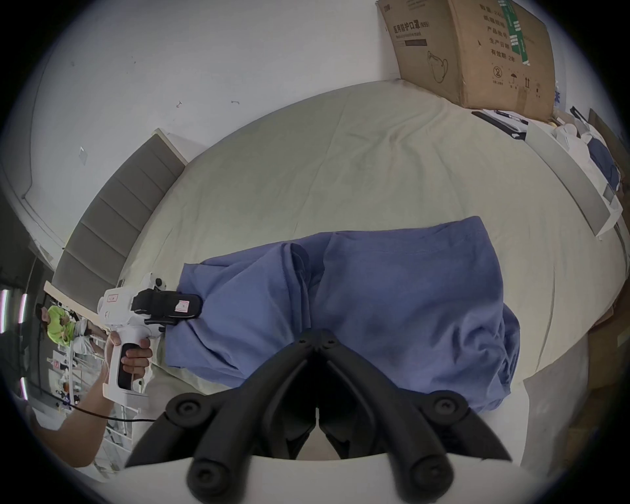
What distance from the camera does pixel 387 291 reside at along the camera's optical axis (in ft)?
0.526

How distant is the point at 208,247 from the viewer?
321 mm

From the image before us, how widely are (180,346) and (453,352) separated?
0.301 m

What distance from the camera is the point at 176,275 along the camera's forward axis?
0.320 m

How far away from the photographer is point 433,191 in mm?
212

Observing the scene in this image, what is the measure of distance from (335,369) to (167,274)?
43.8cm

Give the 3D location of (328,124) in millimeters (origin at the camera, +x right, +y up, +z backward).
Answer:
(39, 355, -438)

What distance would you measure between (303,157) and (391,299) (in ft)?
1.103

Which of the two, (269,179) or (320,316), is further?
(269,179)

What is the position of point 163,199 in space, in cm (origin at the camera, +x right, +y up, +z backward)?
(-84.6, 29.3, -79.2)

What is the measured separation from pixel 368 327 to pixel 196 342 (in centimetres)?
20.2

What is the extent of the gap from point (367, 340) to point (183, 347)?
226mm

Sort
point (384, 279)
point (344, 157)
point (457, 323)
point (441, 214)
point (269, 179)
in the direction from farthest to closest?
point (269, 179), point (344, 157), point (441, 214), point (384, 279), point (457, 323)

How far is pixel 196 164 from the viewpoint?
84.9 centimetres

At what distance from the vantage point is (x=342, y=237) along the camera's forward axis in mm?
208

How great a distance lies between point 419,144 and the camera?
0.884 ft

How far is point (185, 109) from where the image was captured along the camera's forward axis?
2.499 feet

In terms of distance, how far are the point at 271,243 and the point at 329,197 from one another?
10.9 cm

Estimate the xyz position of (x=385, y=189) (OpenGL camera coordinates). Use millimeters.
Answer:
(99, 88, -241)

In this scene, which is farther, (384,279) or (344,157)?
(344,157)

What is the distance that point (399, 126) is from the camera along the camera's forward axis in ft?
1.051

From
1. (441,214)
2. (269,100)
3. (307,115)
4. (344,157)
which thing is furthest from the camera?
(269,100)

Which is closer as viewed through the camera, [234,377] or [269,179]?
[234,377]
